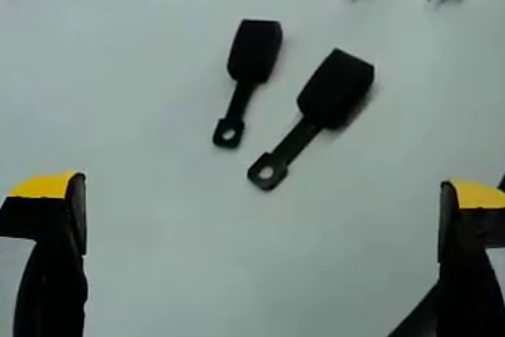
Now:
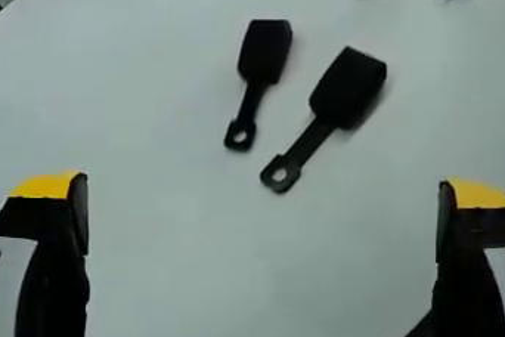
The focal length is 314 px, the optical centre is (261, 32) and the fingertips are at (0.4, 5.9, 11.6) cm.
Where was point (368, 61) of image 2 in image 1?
[356, 63]
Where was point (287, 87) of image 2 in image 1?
[276, 87]
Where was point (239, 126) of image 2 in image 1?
[228, 124]
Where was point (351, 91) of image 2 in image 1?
[339, 92]
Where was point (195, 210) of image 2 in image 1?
[181, 209]
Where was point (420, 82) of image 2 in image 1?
[407, 84]
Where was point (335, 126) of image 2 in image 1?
[323, 126]
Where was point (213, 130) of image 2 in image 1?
[202, 128]
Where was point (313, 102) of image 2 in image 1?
[301, 102]
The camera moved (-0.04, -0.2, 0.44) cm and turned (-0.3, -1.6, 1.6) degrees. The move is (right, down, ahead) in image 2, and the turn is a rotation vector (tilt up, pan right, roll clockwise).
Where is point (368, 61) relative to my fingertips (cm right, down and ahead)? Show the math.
Same point in image 1: (356, 63)
Lens distortion: small
Corrected for the turn = (356, 63) rotated by (0.3, 1.6, -1.6) degrees = (366, 59)
Disparity in x = 366 - 368 = -2 px, too small to triangulate
Depth by eye: about 29.4 cm
Right of the camera: about 10.4 cm
Down from the camera: about 2.8 cm
From the fingertips = (right, down, depth) - fingertips = (10.4, 2.8, 29.4) - (0.4, 5.9, 11.6) = (10.0, -3.1, 17.8) cm
Between the fingers? no
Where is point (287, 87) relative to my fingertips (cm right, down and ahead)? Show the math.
Same point in image 1: (276, 87)
Lens distortion: small
Corrected for the turn = (276, 87) rotated by (0.3, 1.6, -1.6) degrees = (286, 85)
Disparity in y = 85 - 87 = -2 px, too small to triangulate
Depth by eye: about 33.5 cm
Right of the camera: about 2.7 cm
Down from the camera: about 6.0 cm
From the fingertips = (right, down, depth) - fingertips = (2.7, 6.0, 33.5) - (0.4, 5.9, 11.6) = (2.3, 0.1, 21.9) cm
Between the fingers? no
